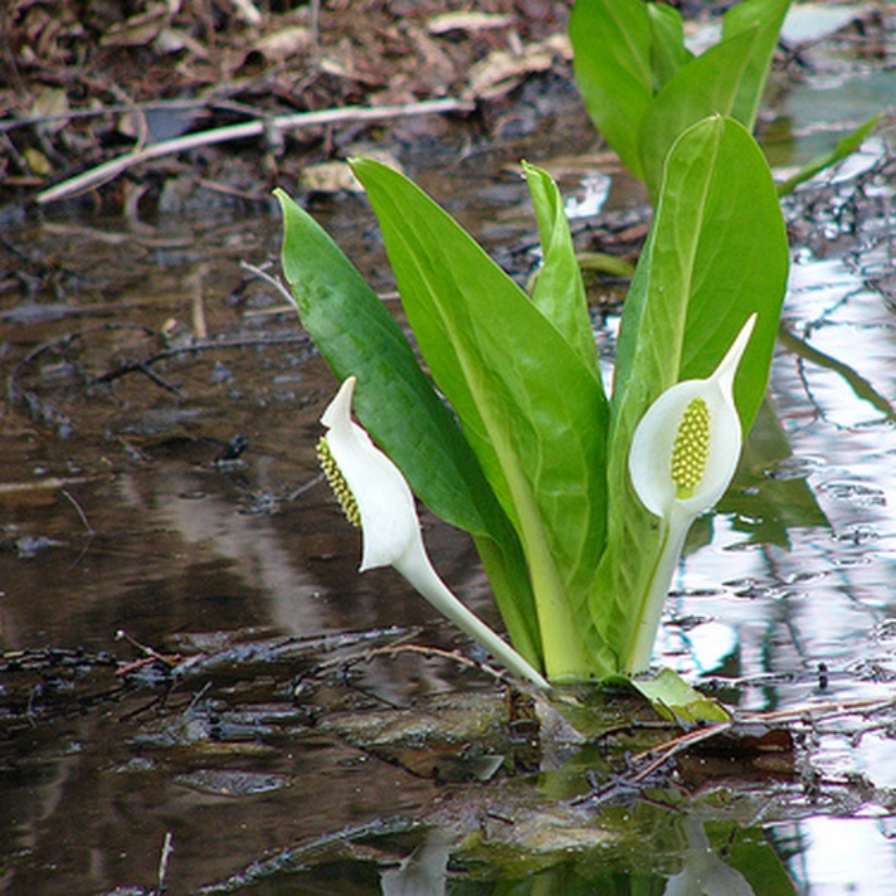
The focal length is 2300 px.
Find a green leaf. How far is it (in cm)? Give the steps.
Position in the image: (690, 324)
Endpoints: (610, 638), (739, 127)
Size in pixels = sqrt((739 - 610)**2 + (638 - 127)**2) = 527 px
Real size ~ 28.4 cm
Depth = focal length * real size / size in pixels = 2300 * 28.4 / 527 = 123.9 cm
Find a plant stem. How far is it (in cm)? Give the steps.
Position in the image: (657, 590)
Endpoints: (633, 672), (681, 511)
Size in pixels = sqrt((681 - 633)**2 + (672 - 511)**2) = 168 px
Real size ~ 9.2 cm
Depth = focal length * real size / size in pixels = 2300 * 9.2 / 168 = 126.0 cm
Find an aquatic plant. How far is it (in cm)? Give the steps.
Position in the image: (548, 399)
Endpoints: (495, 654), (701, 121)
Size in pixels = sqrt((701 - 495)**2 + (654 - 121)**2) = 571 px
Real size ~ 31.1 cm
Depth = focal length * real size / size in pixels = 2300 * 31.1 / 571 = 125.3 cm
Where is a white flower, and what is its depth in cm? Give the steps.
Position in the image: (684, 471)
Endpoints: (630, 671), (753, 315)
Size in pixels = sqrt((753 - 630)**2 + (671 - 315)**2) = 377 px
Real size ~ 19.4 cm
Depth = focal length * real size / size in pixels = 2300 * 19.4 / 377 = 118.4 cm
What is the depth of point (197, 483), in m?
1.756
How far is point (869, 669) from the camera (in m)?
1.303
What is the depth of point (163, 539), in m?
1.629
